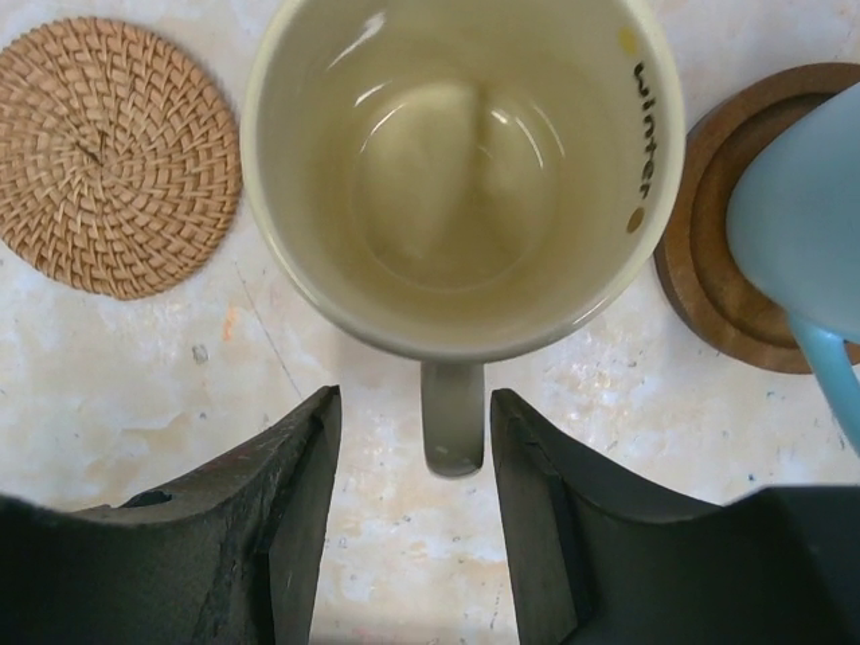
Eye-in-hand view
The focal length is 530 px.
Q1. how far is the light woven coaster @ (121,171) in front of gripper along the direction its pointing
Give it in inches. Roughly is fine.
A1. Around 3 inches forward.

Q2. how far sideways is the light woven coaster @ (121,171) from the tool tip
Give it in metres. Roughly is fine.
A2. It's 0.11 metres left.

